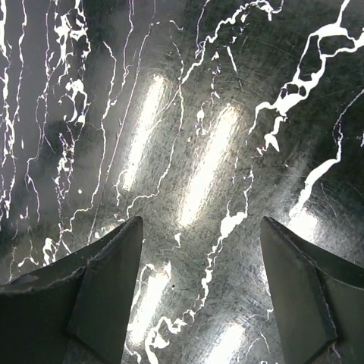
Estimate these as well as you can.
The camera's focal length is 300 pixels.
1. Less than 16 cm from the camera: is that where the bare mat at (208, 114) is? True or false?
False.
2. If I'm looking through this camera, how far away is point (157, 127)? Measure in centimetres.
24.5
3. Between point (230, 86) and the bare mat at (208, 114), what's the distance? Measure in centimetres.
2.5
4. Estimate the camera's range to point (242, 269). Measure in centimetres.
22.7
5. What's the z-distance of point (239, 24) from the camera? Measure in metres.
0.193
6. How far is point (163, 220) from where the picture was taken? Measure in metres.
0.261
